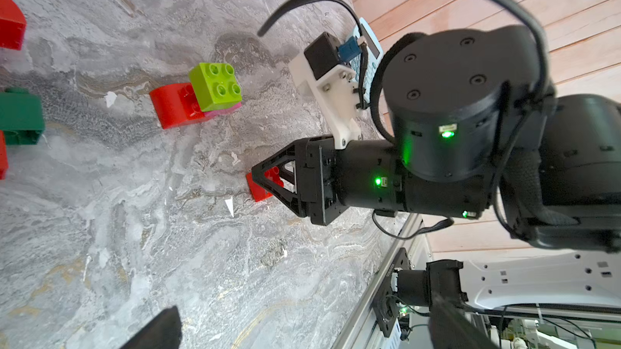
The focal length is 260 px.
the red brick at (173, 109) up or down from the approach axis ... up
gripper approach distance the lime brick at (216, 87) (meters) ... 0.149
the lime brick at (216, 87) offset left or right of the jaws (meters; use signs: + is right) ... -0.071
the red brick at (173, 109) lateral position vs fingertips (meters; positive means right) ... -0.113
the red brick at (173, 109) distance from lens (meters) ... 0.222
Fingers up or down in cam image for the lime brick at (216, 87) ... up
